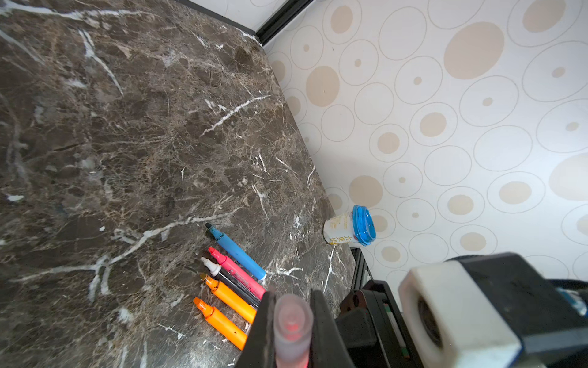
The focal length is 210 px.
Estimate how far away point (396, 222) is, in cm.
65.8
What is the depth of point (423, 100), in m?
0.529
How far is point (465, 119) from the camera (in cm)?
50.6
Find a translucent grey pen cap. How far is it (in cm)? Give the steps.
Pixel: (292, 313)
Opposite edges: (274, 331), (311, 331)
Span in the image = 311 − 274 = 37 px
Actual span ≈ 1.2 cm
Distance = focal length × actual span ÷ span in the image = 210 × 1.2 ÷ 37 = 6.8 cm
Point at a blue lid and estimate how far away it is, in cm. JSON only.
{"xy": [364, 229], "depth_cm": 48.3}
